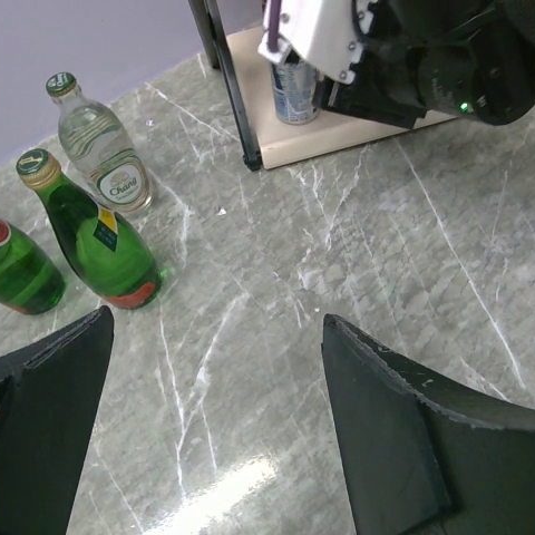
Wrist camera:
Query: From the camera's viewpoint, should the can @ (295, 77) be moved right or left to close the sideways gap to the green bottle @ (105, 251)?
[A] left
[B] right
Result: A
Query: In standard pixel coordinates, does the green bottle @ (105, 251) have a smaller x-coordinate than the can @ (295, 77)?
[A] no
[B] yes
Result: B
